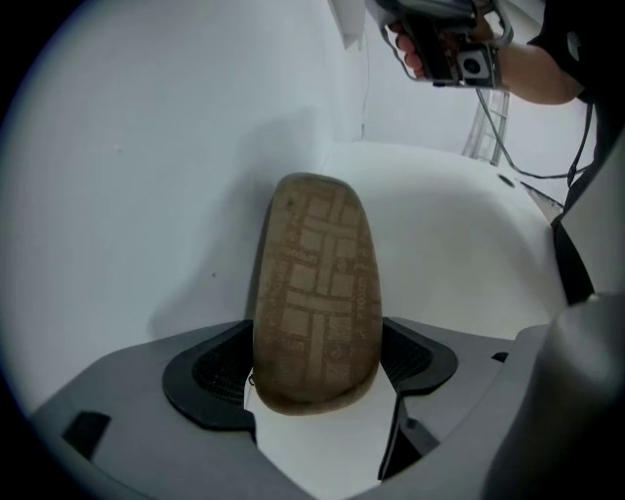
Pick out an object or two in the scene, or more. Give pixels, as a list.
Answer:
- case [317,292]

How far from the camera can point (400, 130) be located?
1.513 meters

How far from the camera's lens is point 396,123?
1486mm
